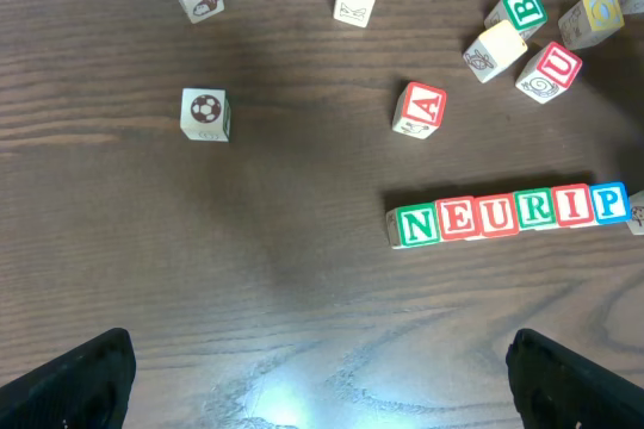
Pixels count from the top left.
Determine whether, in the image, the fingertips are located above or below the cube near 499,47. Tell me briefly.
The fingertips appear below the cube near 499,47 in the image.
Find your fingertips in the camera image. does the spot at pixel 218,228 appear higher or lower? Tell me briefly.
The spot at pixel 218,228 is higher in the camera image.
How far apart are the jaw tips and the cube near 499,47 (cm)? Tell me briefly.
About 29.2 cm.
